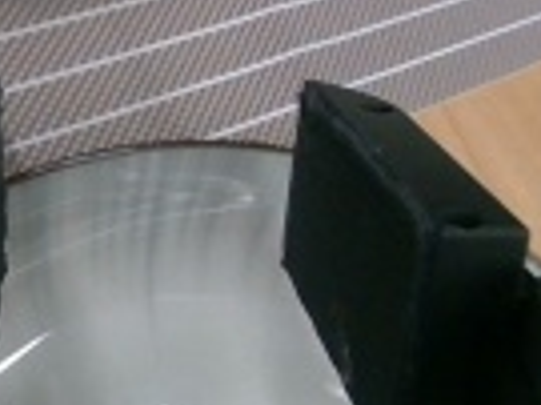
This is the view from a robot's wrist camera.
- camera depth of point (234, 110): 8.1 inches.
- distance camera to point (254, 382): 6.5 inches.
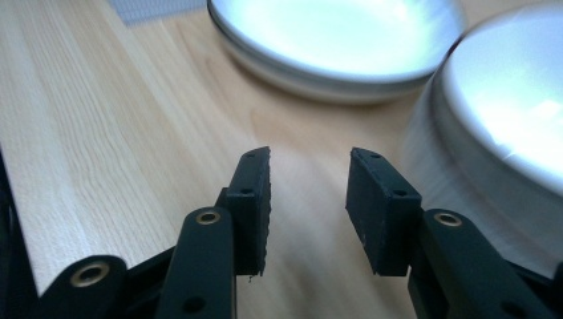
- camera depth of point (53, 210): 5.2 inches.
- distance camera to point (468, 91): 4.0 inches.
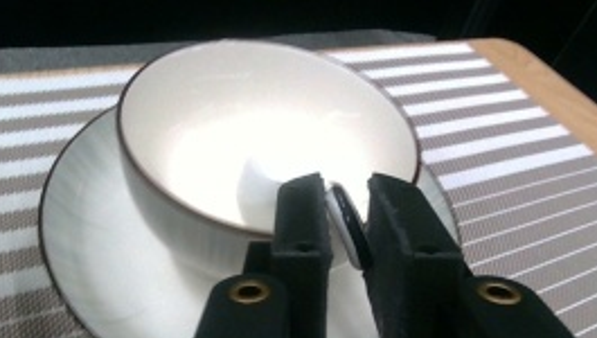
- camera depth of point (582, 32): 46.7 inches.
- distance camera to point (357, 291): 8.4 inches.
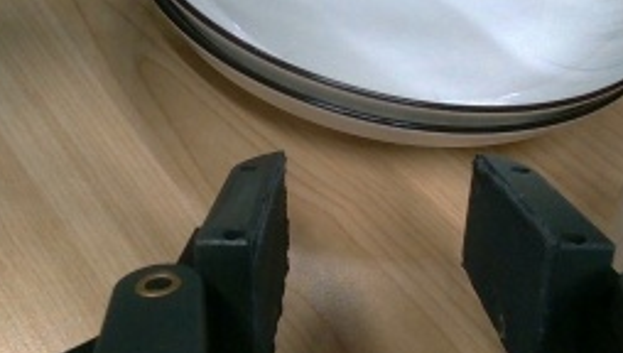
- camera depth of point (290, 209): 5.8 inches.
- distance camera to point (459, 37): 7.2 inches.
